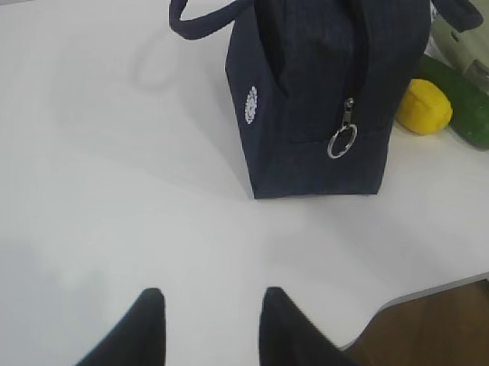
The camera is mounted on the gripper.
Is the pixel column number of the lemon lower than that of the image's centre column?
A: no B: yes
A
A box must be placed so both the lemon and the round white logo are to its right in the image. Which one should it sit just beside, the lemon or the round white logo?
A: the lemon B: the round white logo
B
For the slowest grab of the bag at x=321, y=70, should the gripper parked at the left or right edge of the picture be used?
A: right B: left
B
